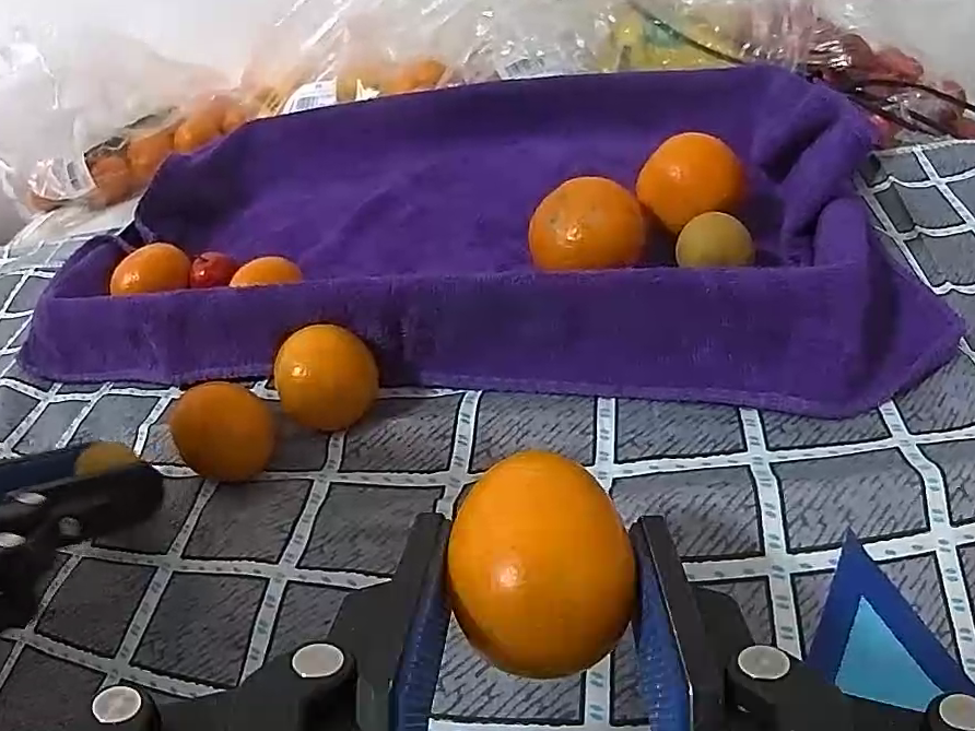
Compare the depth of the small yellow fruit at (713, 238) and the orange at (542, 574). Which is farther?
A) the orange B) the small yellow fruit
B)
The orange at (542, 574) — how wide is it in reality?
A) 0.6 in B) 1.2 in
B)
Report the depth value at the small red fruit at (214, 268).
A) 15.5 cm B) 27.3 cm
B)
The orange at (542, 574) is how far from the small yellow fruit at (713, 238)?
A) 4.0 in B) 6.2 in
B)
